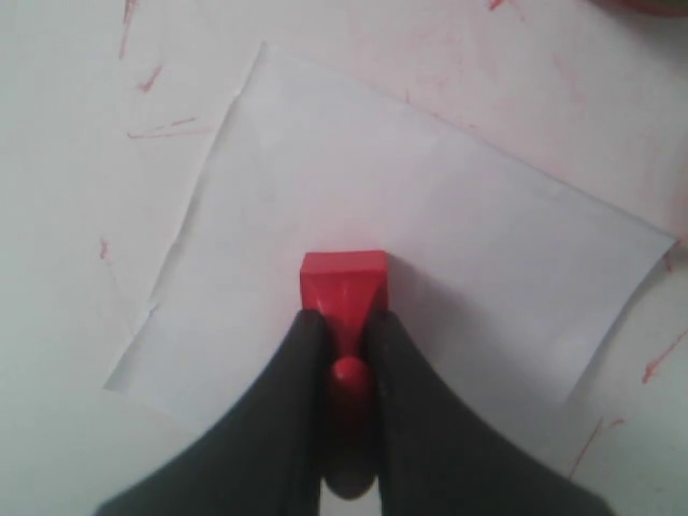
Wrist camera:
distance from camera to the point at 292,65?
12.2 cm.
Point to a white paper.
430,247
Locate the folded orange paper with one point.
I can't see the folded orange paper here.
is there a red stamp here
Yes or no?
Yes.
